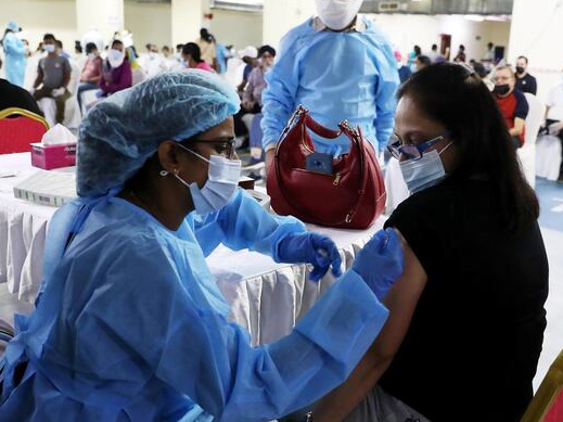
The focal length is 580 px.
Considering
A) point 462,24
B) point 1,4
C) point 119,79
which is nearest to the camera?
point 119,79

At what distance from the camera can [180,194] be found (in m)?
1.10

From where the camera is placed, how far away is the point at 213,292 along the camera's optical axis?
1.10 metres

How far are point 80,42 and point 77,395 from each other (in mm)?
14439

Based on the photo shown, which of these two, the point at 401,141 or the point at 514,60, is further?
the point at 514,60

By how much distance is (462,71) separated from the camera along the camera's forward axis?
1152mm

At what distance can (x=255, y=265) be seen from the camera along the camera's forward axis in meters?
1.54

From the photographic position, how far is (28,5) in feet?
60.7

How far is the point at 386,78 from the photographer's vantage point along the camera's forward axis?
2.52 metres

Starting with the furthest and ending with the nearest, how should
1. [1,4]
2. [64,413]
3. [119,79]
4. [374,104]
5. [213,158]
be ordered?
[1,4]
[119,79]
[374,104]
[213,158]
[64,413]

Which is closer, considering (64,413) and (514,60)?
(64,413)

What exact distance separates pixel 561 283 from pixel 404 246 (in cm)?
298

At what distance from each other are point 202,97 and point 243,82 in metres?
8.48

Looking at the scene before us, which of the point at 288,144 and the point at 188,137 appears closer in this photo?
the point at 188,137

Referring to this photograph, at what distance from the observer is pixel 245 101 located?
297 inches

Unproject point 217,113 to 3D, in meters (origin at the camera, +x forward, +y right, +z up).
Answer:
(1.08, -0.12, 0.18)

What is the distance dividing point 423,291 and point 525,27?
8.93 meters

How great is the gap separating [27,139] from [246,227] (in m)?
2.03

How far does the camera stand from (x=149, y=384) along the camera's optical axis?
0.97 meters

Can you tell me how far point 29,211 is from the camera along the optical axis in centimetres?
185

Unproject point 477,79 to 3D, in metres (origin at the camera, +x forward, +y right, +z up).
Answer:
(1.15, 0.39, 0.26)

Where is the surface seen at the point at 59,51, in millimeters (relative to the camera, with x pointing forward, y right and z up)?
(8660, -3179, 2280)

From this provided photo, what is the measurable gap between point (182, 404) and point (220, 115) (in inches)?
20.8
